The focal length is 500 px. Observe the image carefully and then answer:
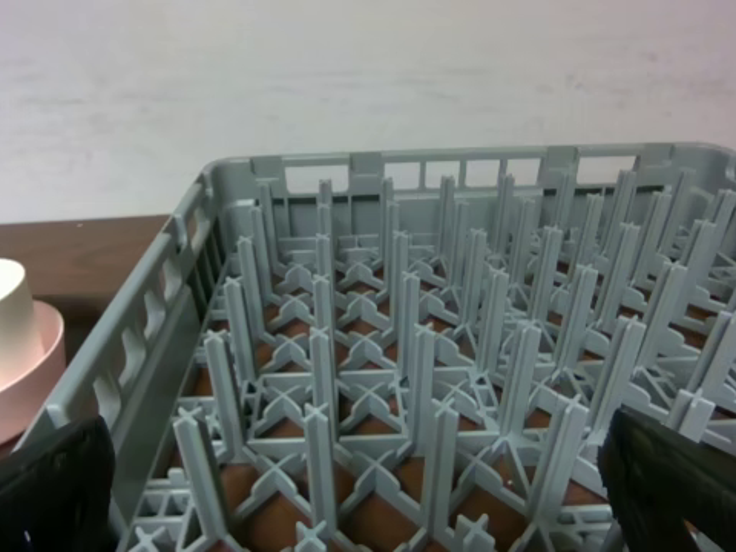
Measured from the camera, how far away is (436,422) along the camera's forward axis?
8.44 inches

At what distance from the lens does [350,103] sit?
56.1 cm

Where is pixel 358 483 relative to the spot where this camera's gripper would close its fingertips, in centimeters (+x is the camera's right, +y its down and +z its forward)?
(-0.1, 7.4, 16.4)

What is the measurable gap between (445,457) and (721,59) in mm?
600

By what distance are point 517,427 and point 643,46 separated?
0.486 metres

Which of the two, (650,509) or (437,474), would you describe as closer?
(650,509)

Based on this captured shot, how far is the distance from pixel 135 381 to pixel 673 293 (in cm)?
32.9

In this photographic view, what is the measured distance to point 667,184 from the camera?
488 mm

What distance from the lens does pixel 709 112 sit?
602 millimetres

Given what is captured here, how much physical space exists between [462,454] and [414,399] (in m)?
0.041

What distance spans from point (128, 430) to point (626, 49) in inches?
23.96

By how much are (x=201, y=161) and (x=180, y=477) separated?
1.345ft

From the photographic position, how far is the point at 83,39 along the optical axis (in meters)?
0.502

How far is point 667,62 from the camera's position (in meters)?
0.567

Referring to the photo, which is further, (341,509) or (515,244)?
(515,244)

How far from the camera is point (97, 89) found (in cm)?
52.8

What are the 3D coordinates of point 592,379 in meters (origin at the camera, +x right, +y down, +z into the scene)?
(0.146, 0.068, 0.330)

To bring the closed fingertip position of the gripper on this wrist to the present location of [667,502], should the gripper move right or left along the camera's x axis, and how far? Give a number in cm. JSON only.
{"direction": "right", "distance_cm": 5.1}

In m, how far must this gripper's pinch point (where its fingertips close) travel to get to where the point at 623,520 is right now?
0.051

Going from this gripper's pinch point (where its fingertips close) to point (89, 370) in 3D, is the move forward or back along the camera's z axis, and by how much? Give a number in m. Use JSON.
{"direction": "forward", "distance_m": 0.121}

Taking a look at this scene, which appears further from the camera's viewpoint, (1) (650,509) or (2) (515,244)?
(2) (515,244)

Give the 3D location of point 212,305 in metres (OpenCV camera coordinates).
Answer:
(-0.127, 0.024, 0.401)

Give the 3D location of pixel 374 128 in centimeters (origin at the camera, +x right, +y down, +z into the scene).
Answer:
(0.8, -17.2, 57.7)

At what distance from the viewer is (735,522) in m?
0.066

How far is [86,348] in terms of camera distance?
22.5 cm

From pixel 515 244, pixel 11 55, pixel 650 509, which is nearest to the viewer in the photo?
pixel 650 509

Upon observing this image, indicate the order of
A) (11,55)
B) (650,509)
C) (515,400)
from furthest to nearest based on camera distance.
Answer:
1. (11,55)
2. (515,400)
3. (650,509)
